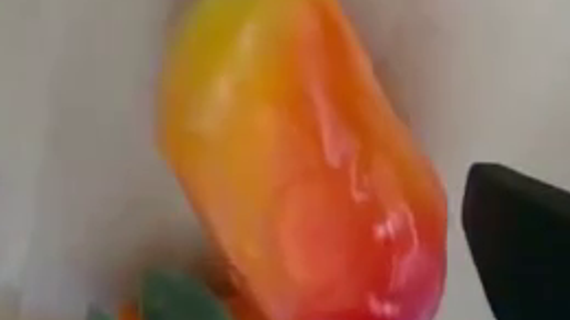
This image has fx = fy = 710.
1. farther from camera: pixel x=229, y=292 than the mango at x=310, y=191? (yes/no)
yes
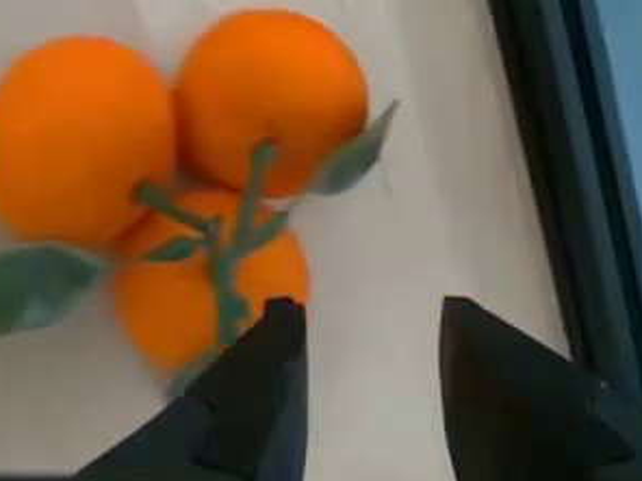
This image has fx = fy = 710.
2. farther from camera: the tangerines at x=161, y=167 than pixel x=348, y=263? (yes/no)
no
